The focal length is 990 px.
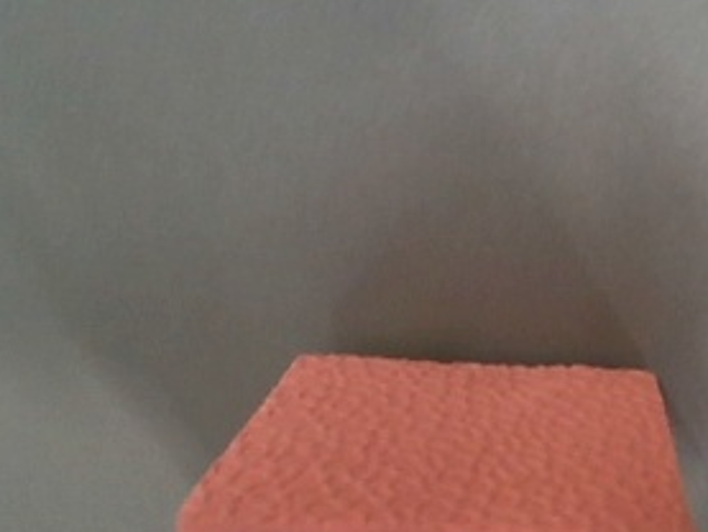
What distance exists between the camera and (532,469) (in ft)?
0.41

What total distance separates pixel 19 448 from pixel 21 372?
0.051 ft

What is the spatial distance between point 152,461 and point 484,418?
3.00 inches

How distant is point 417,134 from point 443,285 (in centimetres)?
2.6

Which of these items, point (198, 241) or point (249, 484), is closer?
point (249, 484)

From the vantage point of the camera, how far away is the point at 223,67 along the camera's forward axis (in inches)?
6.71

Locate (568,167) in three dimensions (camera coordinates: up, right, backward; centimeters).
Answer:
(1.6, 3.5, -15.9)

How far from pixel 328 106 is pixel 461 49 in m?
0.02

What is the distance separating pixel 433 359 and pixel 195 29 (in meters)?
0.07

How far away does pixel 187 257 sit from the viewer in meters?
0.18

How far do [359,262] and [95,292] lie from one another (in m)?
0.05

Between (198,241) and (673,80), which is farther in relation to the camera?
(198,241)

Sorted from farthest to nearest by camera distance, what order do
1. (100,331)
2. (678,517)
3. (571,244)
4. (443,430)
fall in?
1. (100,331)
2. (571,244)
3. (443,430)
4. (678,517)

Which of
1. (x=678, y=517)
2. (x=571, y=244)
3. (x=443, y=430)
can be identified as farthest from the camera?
(x=571, y=244)

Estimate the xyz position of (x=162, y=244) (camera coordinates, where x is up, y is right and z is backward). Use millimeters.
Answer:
(4, -33, -181)

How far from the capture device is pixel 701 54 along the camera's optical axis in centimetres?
14.9

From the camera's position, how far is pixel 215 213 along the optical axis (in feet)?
0.58

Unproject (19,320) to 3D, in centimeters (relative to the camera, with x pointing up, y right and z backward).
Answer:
(-1.0, -6.0, -19.2)

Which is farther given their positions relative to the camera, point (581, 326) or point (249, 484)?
point (581, 326)

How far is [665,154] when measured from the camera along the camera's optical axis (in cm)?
15.4

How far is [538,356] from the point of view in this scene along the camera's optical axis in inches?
6.61

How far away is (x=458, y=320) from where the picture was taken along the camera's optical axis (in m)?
0.17

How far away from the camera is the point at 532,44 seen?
0.16 metres
